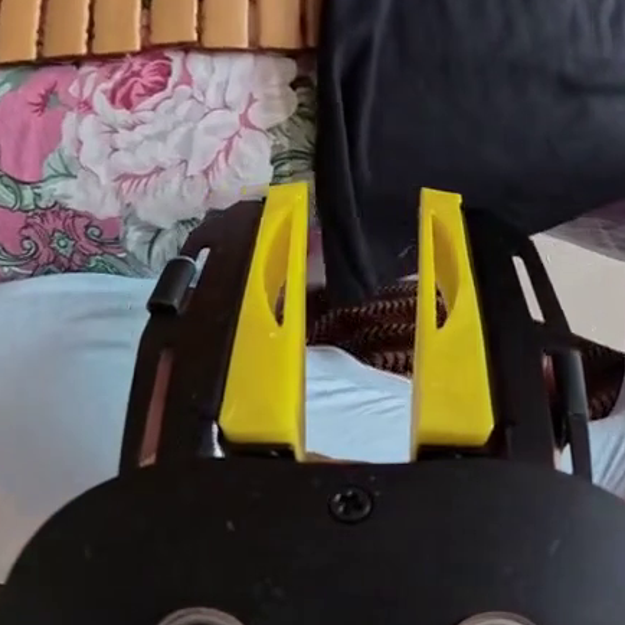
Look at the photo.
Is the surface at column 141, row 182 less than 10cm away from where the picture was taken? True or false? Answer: false
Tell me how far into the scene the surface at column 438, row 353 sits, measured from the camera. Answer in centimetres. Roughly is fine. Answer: It's roughly 8cm from the lens.
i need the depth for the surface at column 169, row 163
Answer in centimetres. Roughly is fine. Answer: The surface at column 169, row 163 sits about 18cm away.
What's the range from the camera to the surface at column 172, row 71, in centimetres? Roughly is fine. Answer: About 16cm.
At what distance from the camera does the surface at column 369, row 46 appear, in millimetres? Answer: Approximately 176mm.
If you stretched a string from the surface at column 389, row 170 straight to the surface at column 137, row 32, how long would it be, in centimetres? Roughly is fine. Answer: Somewhere around 15cm.
